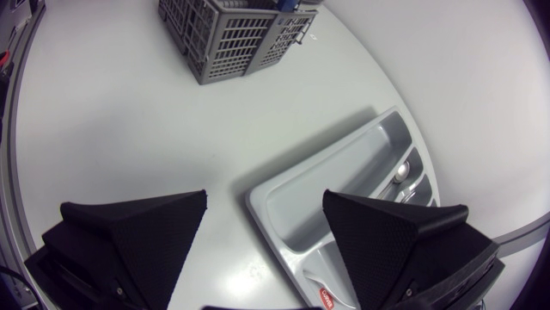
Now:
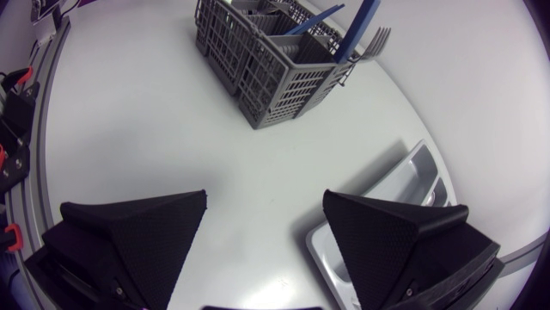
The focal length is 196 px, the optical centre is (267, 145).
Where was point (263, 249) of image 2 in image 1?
hidden
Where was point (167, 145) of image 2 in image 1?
[115, 103]
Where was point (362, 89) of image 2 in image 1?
[329, 54]
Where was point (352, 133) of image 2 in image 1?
[313, 94]
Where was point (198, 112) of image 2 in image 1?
[148, 71]
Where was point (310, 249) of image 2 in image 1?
[249, 207]
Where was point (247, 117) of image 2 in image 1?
[194, 73]
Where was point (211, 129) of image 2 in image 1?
[158, 86]
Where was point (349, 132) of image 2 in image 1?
[309, 92]
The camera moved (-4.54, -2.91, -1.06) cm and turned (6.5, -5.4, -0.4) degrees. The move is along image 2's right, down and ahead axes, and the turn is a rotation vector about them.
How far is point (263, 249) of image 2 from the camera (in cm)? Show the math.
In image 1: hidden, so can't triangulate
Depth by eye ≈ 19.1 cm
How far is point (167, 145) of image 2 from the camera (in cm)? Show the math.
In image 1: (115, 103)
Lens distortion: too large to triangulate
Depth by eye ≈ 20.8 cm
